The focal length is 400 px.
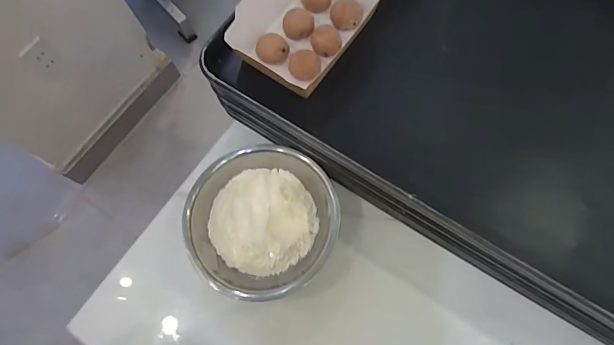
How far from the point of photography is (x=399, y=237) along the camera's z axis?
513 mm

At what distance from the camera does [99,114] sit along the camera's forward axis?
1.420 meters

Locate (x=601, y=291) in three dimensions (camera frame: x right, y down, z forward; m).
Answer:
(0.337, 0.136, 0.443)

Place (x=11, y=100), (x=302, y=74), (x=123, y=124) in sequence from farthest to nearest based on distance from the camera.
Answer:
(x=123, y=124) > (x=11, y=100) > (x=302, y=74)

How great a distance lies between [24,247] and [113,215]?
0.307 meters

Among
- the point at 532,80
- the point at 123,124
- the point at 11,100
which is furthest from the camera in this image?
the point at 123,124

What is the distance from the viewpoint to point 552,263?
49.2cm

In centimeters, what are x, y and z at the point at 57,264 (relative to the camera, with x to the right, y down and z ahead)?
(-95.7, 35.3, 160.6)

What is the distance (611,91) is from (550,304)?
0.276 metres

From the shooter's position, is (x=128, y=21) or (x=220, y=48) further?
(x=128, y=21)

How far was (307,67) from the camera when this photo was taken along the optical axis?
476 millimetres

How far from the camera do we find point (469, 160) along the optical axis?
1.892 ft

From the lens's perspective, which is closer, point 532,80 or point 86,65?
point 532,80

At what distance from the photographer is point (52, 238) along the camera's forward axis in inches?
62.40

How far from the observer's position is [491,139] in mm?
564

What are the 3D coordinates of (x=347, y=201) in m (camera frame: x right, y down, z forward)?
(0.055, 0.039, 0.526)

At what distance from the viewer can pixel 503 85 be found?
1.814ft

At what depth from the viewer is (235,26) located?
47.7cm

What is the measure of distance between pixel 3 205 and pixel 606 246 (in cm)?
172.0

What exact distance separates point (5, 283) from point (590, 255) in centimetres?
180.4

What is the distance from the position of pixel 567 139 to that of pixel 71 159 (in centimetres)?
150.0

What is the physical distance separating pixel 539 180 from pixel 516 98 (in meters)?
0.118
